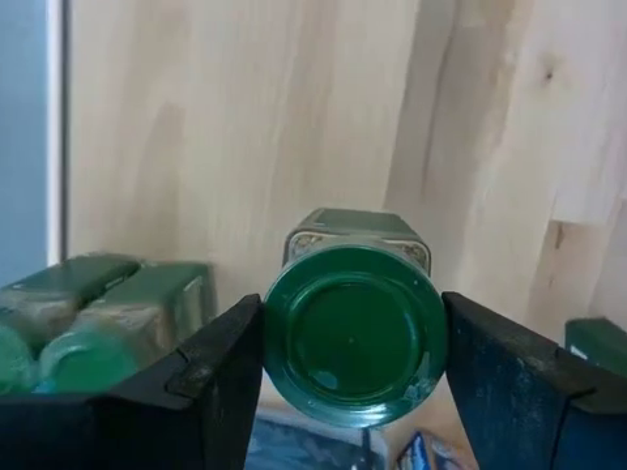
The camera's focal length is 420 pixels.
Which is the more distant of the green tin seen at 354,332 and the spot at 51,324?
Answer:
The spot at 51,324 is deeper.
Range to the spot at 413,137, in centimeters? Roughly is fine.
Answer:
The camera is 28 cm from the spot at 413,137.
Is it the spot at 495,201 or the spot at 230,22 that's closer to the camera?
Answer:
The spot at 230,22 is closer to the camera.
Would you say the spot at 461,430 is behind the spot at 337,51, depth-wise, from the camera's view? Yes or no?
Answer:
Yes
What's the distance to the spot at 60,367 from the camera position, in centimeters? Roughly is fine.
Answer:
Depth: 16 cm.
